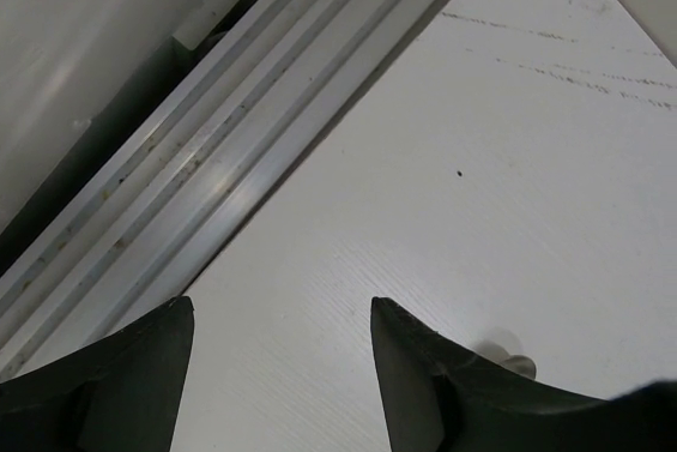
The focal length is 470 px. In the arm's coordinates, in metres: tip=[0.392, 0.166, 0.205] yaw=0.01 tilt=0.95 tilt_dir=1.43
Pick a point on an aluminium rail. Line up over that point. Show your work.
Aluminium rail: pixel (211, 166)
Spot straight below the gripper: (236, 289)
Error right in the picture ≈ -0.017 m
Error up in the picture ≈ 0.092 m
Picture right, in the arm's axes = (cos(yaw), sin(yaw)) = (cos(0.01), sin(0.01)) = (1.000, 0.010)
Picture up, in the arm's axes = (-sin(yaw), cos(yaw)) = (-0.010, 1.000)
Move = error right * picture right + error up * picture up = -0.017 * (1.000, 0.010) + 0.092 * (-0.010, 1.000) = (-0.018, 0.092) m
New position = tip + move = (0.392, 0.166) + (-0.018, 0.092) = (0.374, 0.258) m
Length of the move = sqrt((-0.018)^2 + 0.092^2) = 0.094 m
Already lined up (within 0.02 m)? 0.094 >= 0.02, so no
